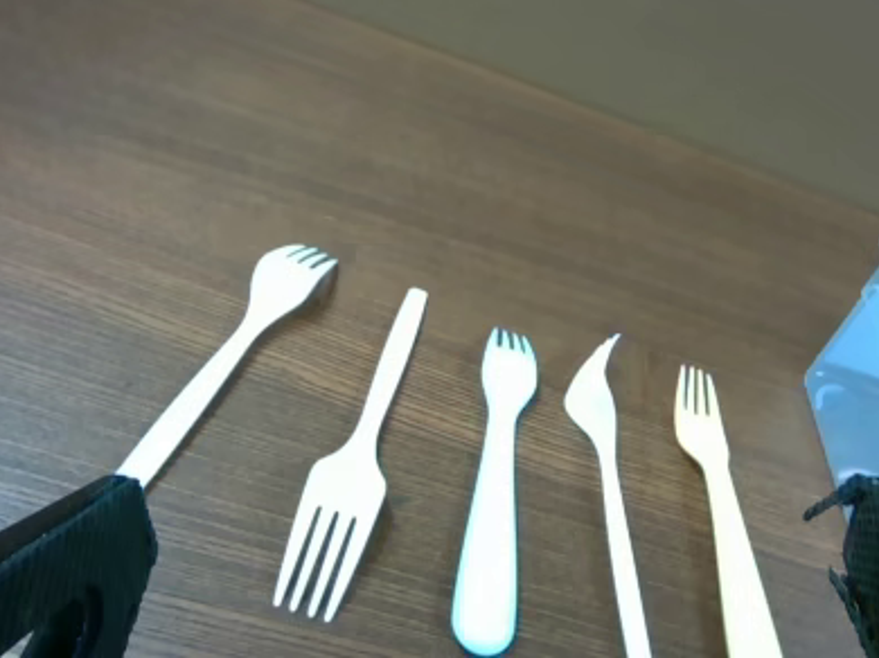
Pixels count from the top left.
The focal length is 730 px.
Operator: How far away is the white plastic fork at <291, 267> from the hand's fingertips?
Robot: roughly 0.260m
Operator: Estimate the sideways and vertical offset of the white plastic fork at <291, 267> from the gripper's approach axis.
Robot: left by 0.096m / down by 0.081m
